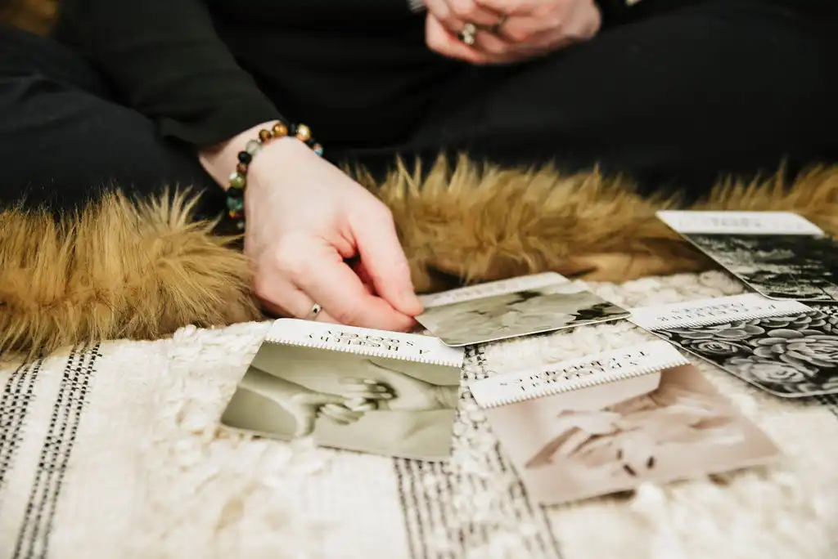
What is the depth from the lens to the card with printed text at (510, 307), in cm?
49.9
